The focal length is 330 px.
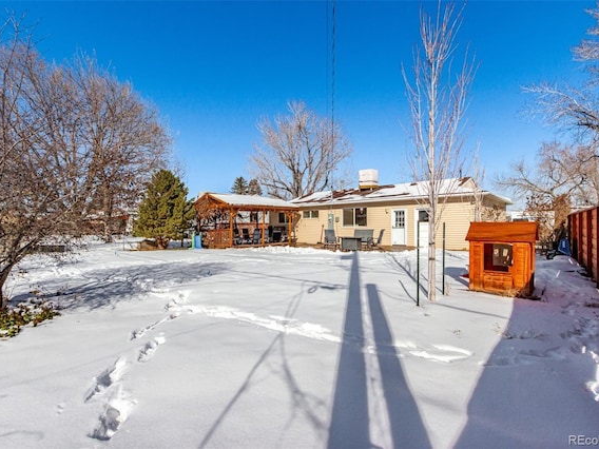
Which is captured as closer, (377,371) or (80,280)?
(377,371)

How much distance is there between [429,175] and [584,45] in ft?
48.7

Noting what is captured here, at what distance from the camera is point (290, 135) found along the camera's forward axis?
2872 cm

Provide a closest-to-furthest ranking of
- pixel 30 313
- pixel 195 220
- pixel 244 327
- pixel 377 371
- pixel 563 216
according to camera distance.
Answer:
1. pixel 377 371
2. pixel 244 327
3. pixel 30 313
4. pixel 563 216
5. pixel 195 220

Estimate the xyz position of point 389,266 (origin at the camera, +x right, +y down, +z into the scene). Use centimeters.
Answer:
(255, 117, 922)

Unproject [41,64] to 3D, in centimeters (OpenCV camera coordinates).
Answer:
(-874, -542, 1108)

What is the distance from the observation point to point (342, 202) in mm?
17357

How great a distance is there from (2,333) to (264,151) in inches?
1048

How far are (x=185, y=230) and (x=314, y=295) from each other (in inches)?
530

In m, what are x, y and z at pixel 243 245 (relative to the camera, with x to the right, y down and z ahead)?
(-2.95, 1.07, 17.17)

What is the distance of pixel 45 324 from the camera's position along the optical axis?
14.4 ft

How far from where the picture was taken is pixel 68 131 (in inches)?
232

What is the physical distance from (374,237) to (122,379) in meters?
14.5

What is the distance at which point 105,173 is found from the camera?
549 centimetres

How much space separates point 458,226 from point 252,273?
9999 millimetres

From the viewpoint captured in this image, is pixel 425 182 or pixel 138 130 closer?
pixel 425 182

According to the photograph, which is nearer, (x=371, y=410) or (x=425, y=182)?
(x=371, y=410)

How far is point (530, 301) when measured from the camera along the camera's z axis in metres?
5.08

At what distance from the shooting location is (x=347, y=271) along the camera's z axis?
27.1 ft

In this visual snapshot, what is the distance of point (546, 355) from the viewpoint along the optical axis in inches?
121

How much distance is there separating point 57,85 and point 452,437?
16934mm

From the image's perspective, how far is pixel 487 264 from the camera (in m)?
6.35

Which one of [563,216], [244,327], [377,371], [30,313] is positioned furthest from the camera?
[563,216]
